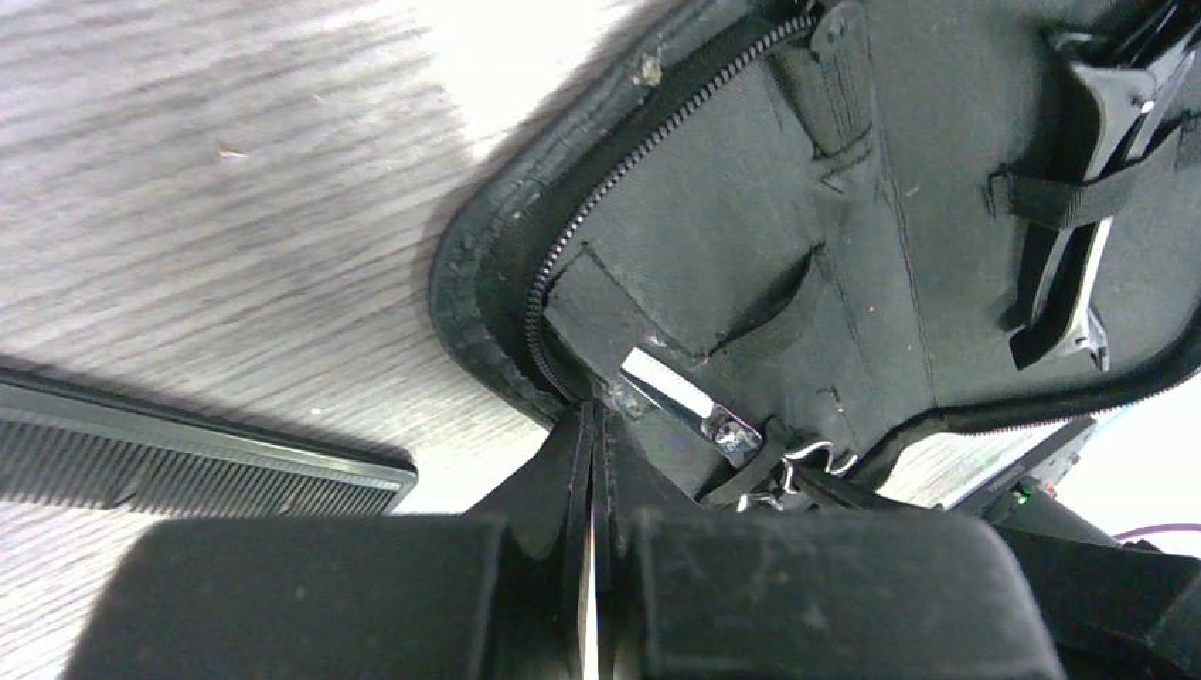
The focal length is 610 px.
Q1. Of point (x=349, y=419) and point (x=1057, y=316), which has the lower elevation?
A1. point (x=349, y=419)

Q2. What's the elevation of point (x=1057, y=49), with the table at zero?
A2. 2.9 cm

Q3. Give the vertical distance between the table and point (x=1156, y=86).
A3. 4.5 cm

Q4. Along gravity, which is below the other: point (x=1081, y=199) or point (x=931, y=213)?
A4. point (x=931, y=213)

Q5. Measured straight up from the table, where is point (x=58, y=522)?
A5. 0.0 cm

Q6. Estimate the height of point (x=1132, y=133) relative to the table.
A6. 4.5 cm

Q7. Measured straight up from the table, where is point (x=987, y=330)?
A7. 2.5 cm

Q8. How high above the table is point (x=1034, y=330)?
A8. 3.5 cm

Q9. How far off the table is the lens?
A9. 10.4 cm

